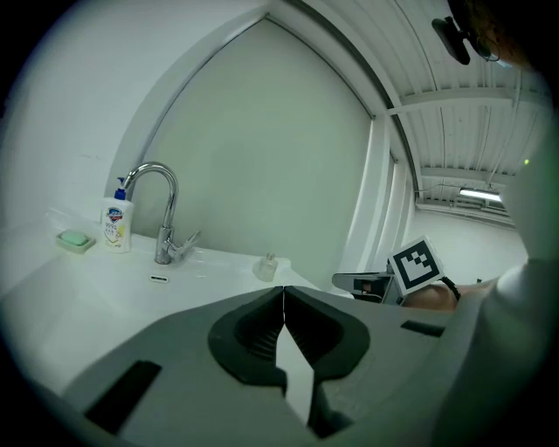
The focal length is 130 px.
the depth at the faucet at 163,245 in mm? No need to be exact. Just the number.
276

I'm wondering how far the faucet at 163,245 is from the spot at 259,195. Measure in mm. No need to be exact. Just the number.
443

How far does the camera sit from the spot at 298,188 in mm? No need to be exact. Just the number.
734

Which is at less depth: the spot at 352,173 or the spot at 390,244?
spot at 352,173

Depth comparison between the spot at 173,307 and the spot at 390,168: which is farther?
spot at 390,168

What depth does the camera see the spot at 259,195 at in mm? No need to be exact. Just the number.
620

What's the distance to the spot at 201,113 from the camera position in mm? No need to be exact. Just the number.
405

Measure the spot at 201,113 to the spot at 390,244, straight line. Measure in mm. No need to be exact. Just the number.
2357

